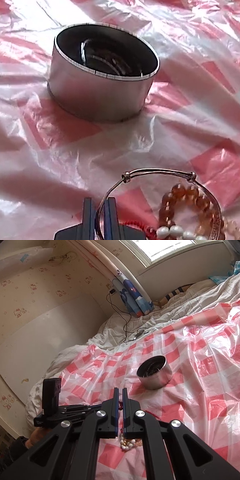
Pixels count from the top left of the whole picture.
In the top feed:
Query: Before I do anything, I need to know how wide the metal tin at 103,83 is.
Result: Around 3.5 inches.
Query: Depth of the metal tin at 103,83 from the viewer?
Result: Around 8.3 inches.
